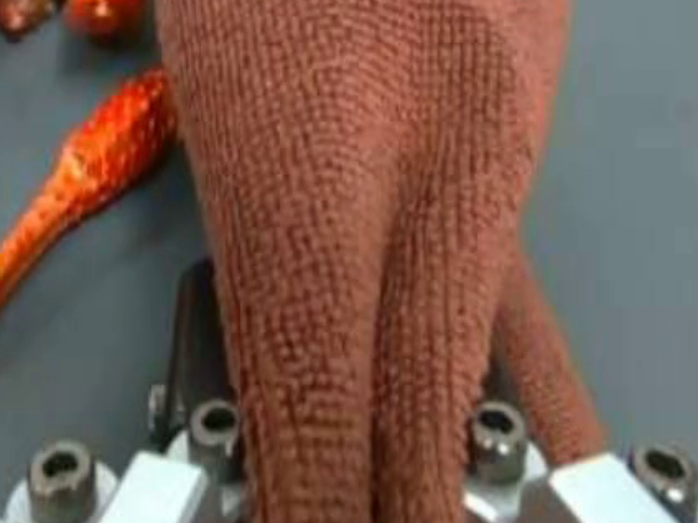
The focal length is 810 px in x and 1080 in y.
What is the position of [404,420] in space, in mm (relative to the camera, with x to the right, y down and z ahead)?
(6, 14, 100)

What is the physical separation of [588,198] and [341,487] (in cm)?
9.0

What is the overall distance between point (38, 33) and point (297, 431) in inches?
3.22

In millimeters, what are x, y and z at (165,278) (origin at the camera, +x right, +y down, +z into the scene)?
(-30, 2, 127)

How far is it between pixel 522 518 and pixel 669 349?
0.239 feet

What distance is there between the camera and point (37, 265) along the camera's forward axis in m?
0.12

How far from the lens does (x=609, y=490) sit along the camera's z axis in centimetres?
8.3

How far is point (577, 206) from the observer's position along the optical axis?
6.37 inches

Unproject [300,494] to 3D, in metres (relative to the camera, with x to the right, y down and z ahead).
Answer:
(-0.006, 0.020, 0.092)

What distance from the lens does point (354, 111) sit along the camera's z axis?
10.6 cm

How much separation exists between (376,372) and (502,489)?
0.02m

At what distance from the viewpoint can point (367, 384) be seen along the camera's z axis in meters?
0.10

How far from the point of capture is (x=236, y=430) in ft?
0.32

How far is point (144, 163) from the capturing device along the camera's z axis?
0.434ft

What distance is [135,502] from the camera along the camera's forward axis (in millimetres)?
79

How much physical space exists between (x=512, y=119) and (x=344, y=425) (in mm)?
43

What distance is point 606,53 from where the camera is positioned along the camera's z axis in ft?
0.63

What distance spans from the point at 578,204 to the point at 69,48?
0.326 feet
